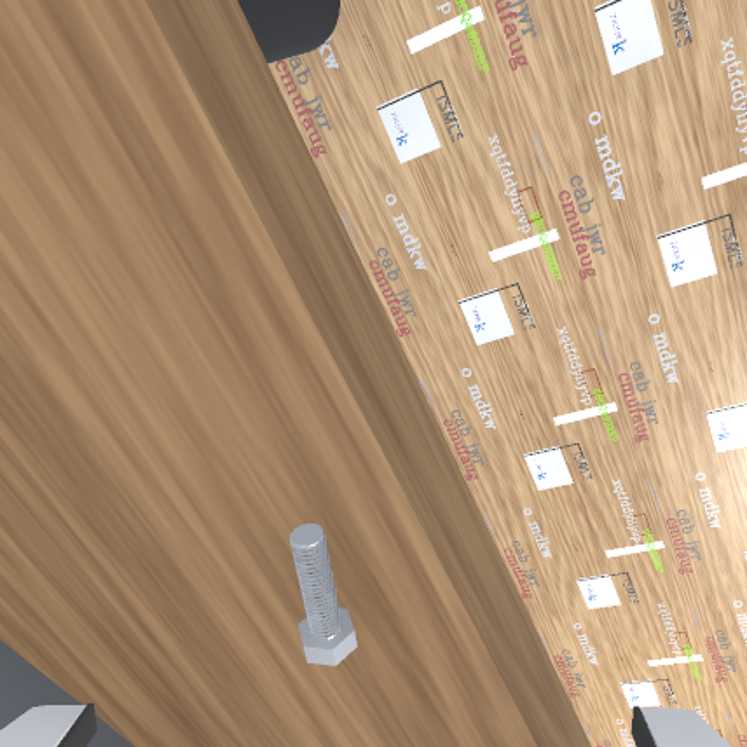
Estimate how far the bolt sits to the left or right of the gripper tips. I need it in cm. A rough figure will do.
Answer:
left 1 cm
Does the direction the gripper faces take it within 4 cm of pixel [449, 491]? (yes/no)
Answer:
yes
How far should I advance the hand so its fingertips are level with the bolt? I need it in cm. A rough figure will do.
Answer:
around 2 cm
